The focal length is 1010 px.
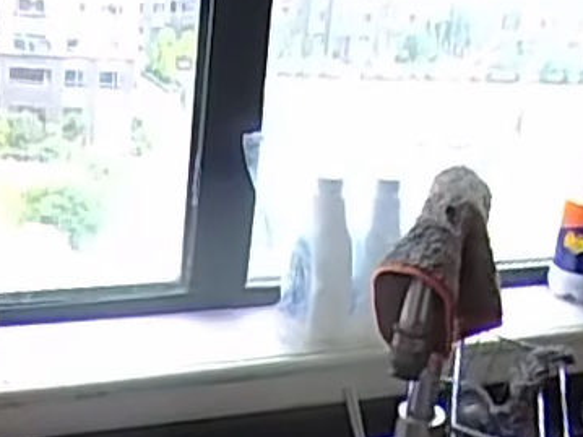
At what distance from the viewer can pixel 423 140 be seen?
117.8 centimetres

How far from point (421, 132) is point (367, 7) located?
211 millimetres

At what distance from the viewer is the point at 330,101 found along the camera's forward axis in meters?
1.050

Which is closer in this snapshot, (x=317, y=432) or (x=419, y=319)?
(x=419, y=319)

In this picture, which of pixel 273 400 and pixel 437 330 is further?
pixel 273 400

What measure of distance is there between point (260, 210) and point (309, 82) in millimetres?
142

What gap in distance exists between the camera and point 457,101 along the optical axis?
1163 mm

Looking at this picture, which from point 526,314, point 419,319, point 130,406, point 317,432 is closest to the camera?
point 419,319

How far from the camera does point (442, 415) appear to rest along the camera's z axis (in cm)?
93.4

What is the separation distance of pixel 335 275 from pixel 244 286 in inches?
4.81

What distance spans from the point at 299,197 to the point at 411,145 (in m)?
0.170

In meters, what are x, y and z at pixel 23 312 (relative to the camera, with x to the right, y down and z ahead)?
(-0.265, 0.093, 0.991)

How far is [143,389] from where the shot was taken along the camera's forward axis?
36.93 inches

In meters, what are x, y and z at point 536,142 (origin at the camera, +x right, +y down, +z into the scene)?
(0.302, -0.094, 1.248)

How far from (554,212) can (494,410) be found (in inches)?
16.42

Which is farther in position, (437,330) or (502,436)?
(502,436)

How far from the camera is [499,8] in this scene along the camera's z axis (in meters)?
1.048

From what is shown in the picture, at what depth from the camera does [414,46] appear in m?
1.096

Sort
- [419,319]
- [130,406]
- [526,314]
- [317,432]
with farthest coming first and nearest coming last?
1. [526,314]
2. [317,432]
3. [130,406]
4. [419,319]

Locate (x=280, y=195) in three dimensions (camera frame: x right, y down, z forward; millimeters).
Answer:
(-12, -24, 1058)

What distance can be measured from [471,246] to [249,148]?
1.055 ft

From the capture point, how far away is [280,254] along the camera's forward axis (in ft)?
3.556

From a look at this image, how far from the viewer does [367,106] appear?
1.097 m
